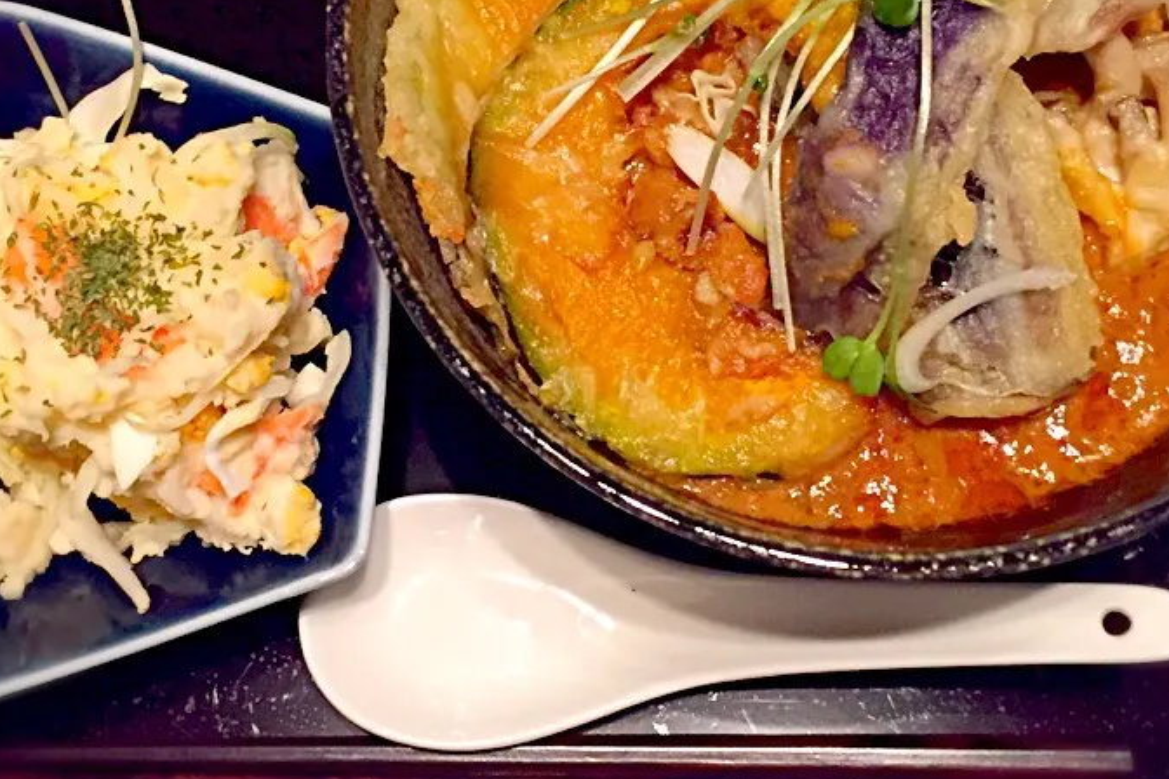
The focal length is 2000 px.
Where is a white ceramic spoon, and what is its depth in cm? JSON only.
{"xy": [647, 626], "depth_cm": 36.0}
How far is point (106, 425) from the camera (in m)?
0.353
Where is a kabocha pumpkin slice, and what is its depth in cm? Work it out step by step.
Position in the image: (616, 280)
Edge pixels: (527, 46), (721, 473)
Size in pixels = √((721 - 527)² + (473 - 46)²) = 469 px
True size ≈ 8.1 cm
Distance = focal length · true size / size in pixels = 2000 · 8.1 / 469 = 34.5 cm
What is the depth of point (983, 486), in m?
0.350
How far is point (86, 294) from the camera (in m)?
0.351
